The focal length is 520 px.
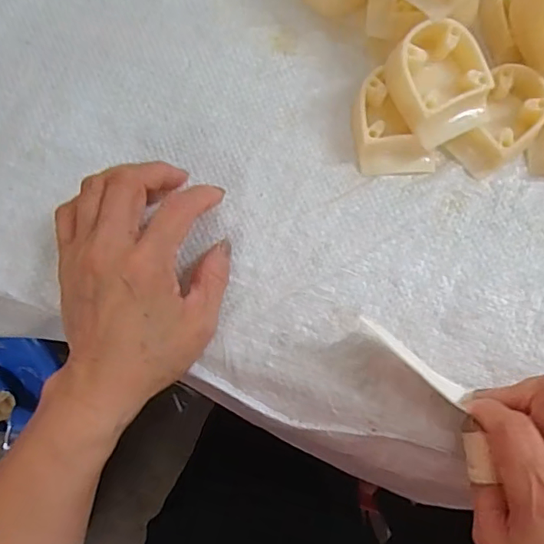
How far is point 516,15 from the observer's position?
325 millimetres

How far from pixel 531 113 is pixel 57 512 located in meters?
0.335

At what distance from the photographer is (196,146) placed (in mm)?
323

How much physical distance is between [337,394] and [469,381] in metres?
0.074

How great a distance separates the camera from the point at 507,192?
0.320 m

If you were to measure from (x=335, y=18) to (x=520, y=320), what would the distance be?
8.62 inches

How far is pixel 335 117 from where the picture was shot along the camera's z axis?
330 mm

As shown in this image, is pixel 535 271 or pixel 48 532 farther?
pixel 535 271

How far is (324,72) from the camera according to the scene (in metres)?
0.337

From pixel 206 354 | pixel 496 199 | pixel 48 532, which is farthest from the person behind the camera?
pixel 496 199

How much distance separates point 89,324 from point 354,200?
6.56 inches

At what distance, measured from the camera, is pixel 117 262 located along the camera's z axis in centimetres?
24.8

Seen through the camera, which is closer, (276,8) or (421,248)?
(421,248)

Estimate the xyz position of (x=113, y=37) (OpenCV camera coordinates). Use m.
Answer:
(-0.100, -0.146, 0.338)

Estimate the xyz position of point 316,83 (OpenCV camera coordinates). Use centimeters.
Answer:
(2.8, -11.7, 33.6)

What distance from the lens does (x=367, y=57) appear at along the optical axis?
33.7cm

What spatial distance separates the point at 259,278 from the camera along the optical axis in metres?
0.300

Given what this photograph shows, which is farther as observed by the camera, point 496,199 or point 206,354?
point 496,199

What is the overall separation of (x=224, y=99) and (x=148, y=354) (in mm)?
169

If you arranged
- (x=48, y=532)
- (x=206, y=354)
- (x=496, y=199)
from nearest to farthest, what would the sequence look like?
(x=48, y=532), (x=206, y=354), (x=496, y=199)

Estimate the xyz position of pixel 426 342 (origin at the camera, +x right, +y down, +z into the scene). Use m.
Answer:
(0.088, 0.041, 0.293)

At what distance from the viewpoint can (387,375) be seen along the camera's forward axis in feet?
0.938

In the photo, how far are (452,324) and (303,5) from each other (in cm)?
22.4
